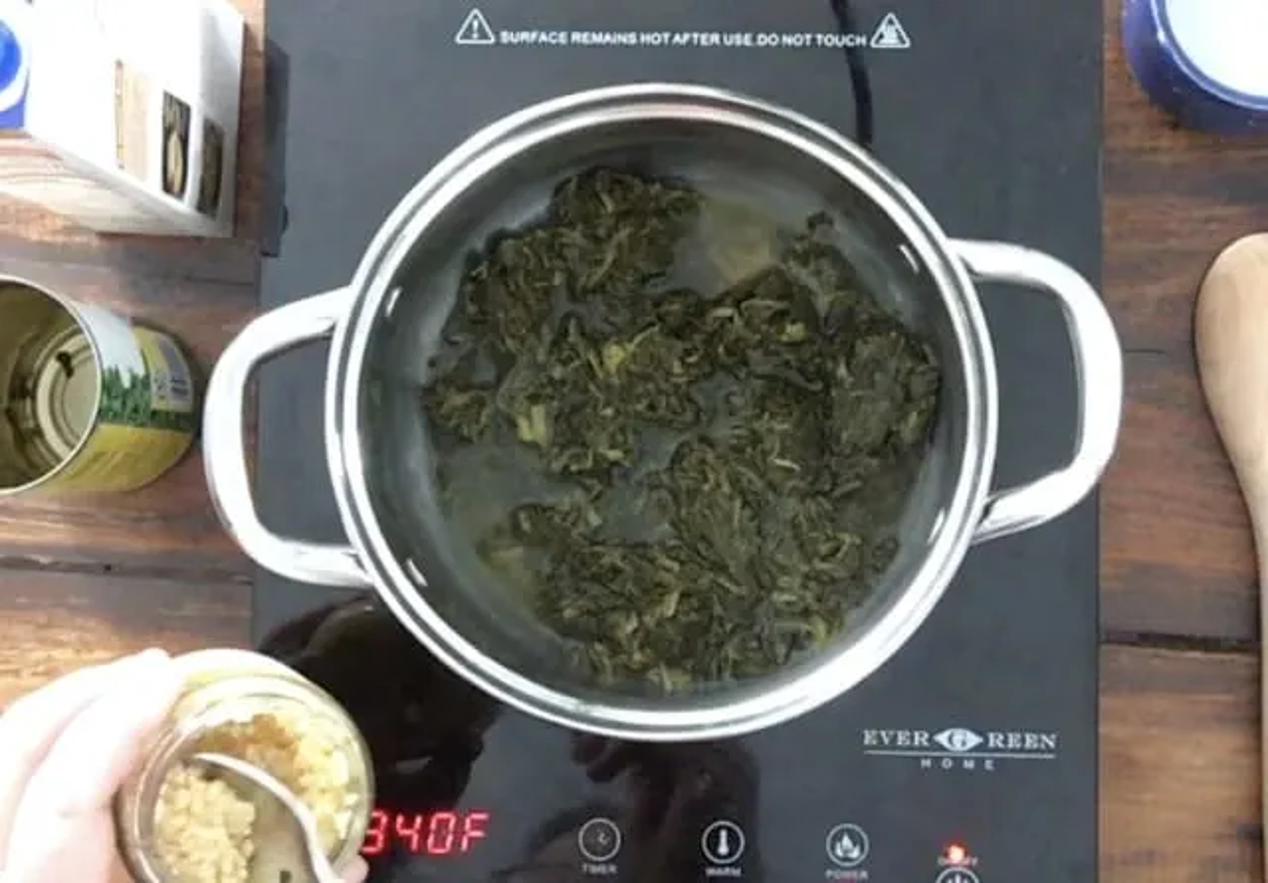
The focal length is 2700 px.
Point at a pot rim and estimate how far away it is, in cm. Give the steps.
Position in the image: (581, 119)
Endpoints: (403, 202), (920, 624)
Size in pixels = √((920 − 403)² + (624 − 202)²) = 667 px
Actual size ≈ 21.3 cm
Distance from the camera = focal length × actual size ÷ size in pixels = 2700 × 21.3 ÷ 667 = 86.2 cm
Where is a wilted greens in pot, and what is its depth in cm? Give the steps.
Position in the image: (678, 430)
Endpoints: (524, 232), (837, 632)
Size in pixels = √((837 − 524)² + (632 − 232)²) = 508 px
Actual size ≈ 17.3 cm
Distance from the camera = focal length × actual size ÷ size in pixels = 2700 × 17.3 ÷ 508 = 91.9 cm
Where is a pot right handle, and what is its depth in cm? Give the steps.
Position in the image: (1090, 387)
Endpoints: (1047, 256), (1062, 513)
Size in pixels = √((1062 − 1047)² + (513 − 256)²) = 257 px
Actual size ≈ 8.0 cm
Distance from the camera = focal length × actual size ÷ size in pixels = 2700 × 8.0 ÷ 257 = 84.0 cm
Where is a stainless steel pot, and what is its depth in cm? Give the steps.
Position in the image: (522, 189)
Endpoints: (205, 426), (1116, 347)
Size in pixels = √((1116 − 205)² + (426 − 347)²) = 914 px
Actual size ≈ 29.5 cm
Distance from the camera = focal length × actual size ÷ size in pixels = 2700 × 29.5 ÷ 914 = 87.1 cm
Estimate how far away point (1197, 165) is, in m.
0.934
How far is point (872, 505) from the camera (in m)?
0.917
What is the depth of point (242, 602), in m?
0.947
